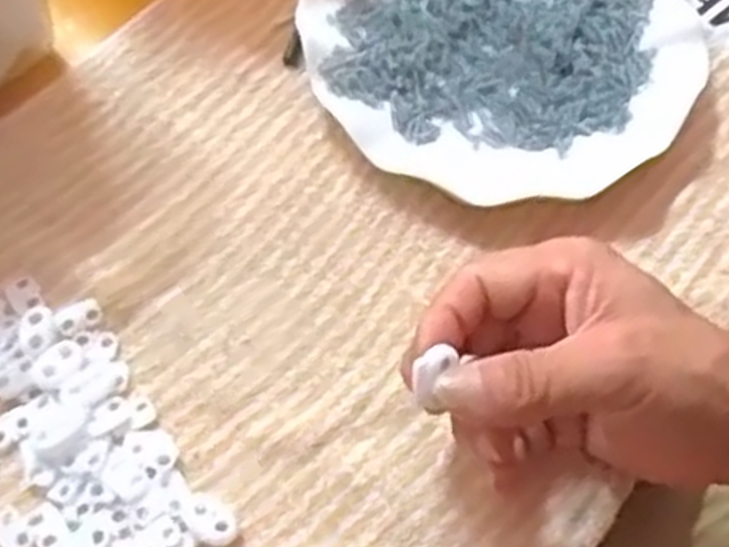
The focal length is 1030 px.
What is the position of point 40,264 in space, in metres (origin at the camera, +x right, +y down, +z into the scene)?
(-0.135, -0.004, 0.453)

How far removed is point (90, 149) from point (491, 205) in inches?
7.20

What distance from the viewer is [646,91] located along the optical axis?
0.476m

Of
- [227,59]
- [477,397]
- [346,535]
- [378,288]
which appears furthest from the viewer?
[227,59]

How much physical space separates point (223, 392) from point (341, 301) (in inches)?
2.45

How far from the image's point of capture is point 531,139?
47.4 centimetres

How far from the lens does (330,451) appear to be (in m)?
0.414

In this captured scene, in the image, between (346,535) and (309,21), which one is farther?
(309,21)

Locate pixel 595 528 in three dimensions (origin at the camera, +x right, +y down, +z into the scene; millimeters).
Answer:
(91, 100, 398)

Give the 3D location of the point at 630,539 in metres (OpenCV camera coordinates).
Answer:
(0.131, 0.131, 0.499)

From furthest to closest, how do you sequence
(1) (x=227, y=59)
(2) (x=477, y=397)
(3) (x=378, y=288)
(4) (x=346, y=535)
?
(1) (x=227, y=59) > (3) (x=378, y=288) > (4) (x=346, y=535) > (2) (x=477, y=397)

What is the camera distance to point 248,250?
1.500ft

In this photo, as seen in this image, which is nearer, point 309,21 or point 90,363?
point 90,363

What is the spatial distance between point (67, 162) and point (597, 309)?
0.827 ft

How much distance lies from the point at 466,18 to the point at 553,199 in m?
0.111

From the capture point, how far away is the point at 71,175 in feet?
1.559

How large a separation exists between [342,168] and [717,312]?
17.8 cm

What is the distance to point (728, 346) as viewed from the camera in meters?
0.347

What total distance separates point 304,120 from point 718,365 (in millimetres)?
233

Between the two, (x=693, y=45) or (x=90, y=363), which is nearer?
(x=90, y=363)

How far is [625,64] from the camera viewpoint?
485 mm

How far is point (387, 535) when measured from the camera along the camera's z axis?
0.397 meters

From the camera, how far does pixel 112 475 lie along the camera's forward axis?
16.02 inches
